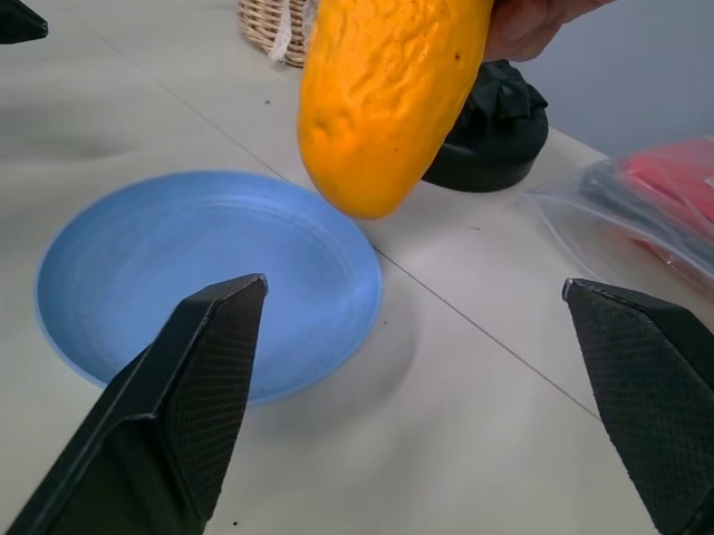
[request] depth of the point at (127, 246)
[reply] 28.0 centimetres
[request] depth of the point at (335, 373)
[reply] 24.2 centimetres
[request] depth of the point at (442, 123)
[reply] 12.9 centimetres
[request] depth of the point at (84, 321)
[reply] 23.5 centimetres
